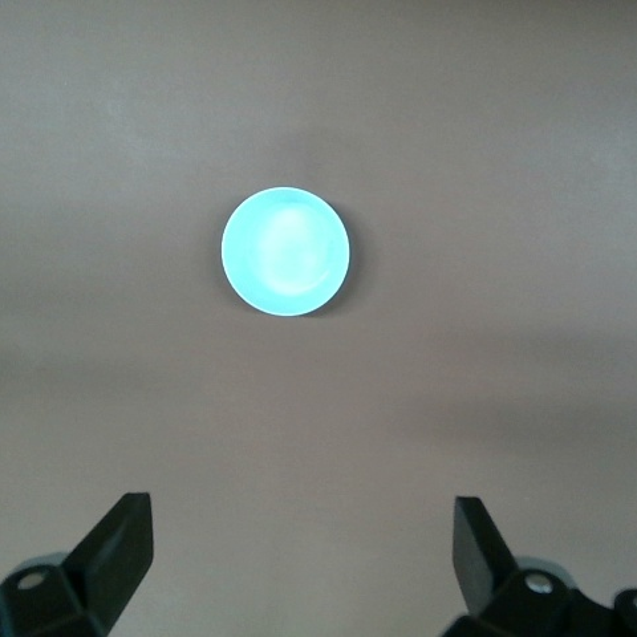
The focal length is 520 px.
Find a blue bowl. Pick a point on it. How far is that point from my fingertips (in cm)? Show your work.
Where the fingertips would meet: pixel (307, 507), depth ≈ 16.4 cm
Blue bowl: pixel (285, 251), depth ≈ 51.7 cm
Forward = object depth − fingertip depth = 51.7 − 16.4 = 35.3 cm
Right of the fingertips ≈ -4.5 cm
Down from the fingertips ≈ -12.9 cm
Total distance = √(forward² + right² + down²) = √(35.3² + (-4.5)² + (-12.9)²) = 37.9 cm
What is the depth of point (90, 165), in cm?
51.4
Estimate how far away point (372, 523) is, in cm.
58.2
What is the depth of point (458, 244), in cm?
51.3
